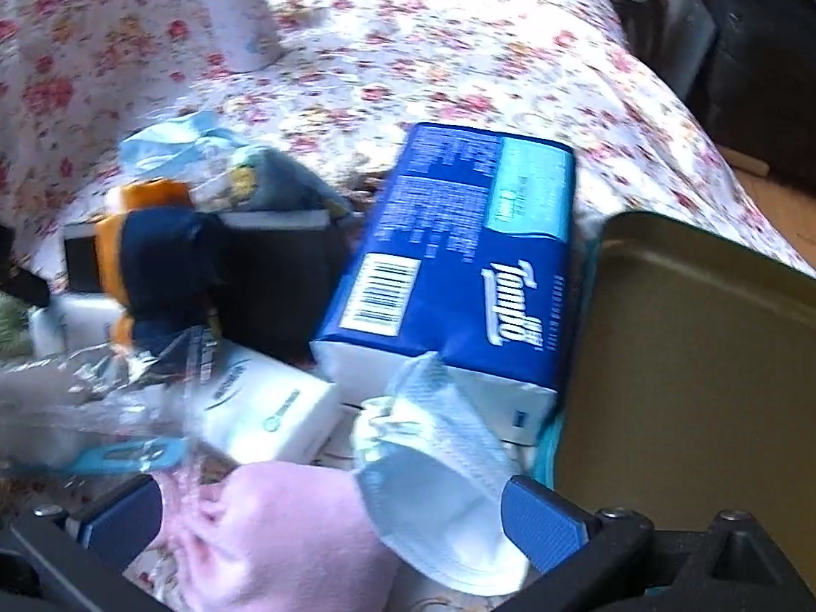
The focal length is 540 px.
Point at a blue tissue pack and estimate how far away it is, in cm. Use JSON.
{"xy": [460, 262], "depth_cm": 22.0}
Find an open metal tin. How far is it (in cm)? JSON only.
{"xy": [729, 392], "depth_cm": 23.2}
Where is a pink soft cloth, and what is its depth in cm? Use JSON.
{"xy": [285, 560], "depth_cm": 17.4}
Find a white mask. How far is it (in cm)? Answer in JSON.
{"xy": [438, 494], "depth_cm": 17.2}
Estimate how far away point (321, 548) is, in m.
0.177
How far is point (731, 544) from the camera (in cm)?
7.1
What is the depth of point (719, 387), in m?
0.234
